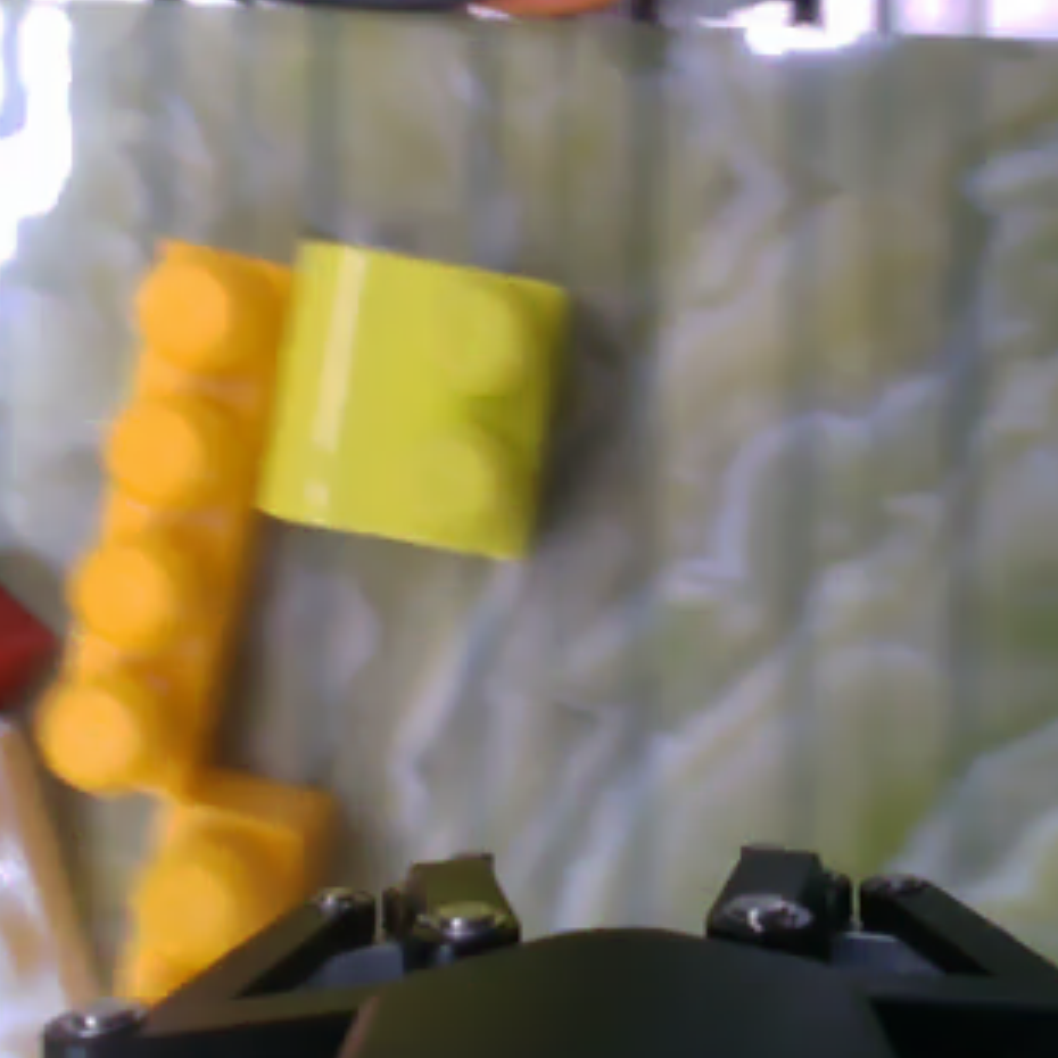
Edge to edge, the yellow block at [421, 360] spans two inches.
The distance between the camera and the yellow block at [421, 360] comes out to thirteen inches.
